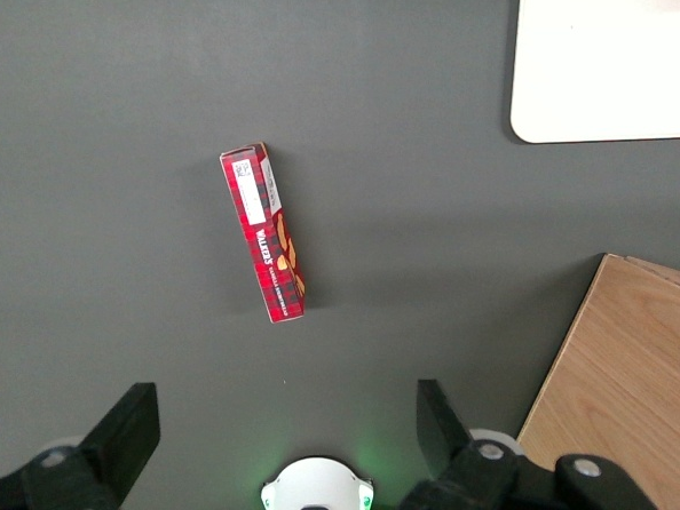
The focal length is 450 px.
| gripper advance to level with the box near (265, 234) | 0.372 m |
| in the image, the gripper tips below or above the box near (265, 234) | below |
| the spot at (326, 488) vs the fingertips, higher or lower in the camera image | lower |
